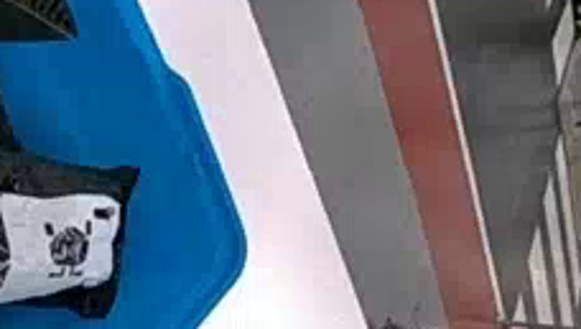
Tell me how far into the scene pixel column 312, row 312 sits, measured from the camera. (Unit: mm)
521
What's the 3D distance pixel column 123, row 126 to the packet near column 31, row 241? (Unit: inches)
3.4
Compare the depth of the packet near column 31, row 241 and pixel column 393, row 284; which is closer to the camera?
packet near column 31, row 241
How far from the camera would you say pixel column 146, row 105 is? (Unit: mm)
295
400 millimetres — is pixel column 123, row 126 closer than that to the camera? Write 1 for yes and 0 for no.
1
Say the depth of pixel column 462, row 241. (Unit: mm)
3445
